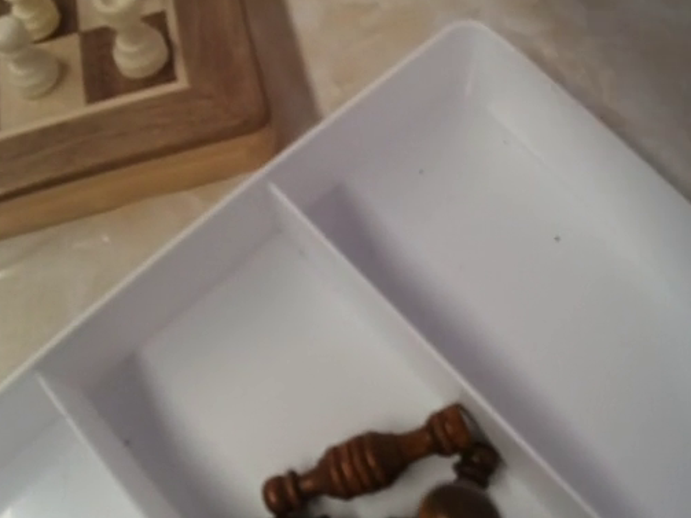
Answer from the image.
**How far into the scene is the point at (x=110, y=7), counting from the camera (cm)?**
18.6

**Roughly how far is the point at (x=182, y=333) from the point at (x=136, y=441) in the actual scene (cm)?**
3.5

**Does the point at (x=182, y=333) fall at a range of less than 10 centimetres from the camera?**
nope

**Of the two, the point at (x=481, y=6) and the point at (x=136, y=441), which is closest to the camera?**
point at (x=136, y=441)

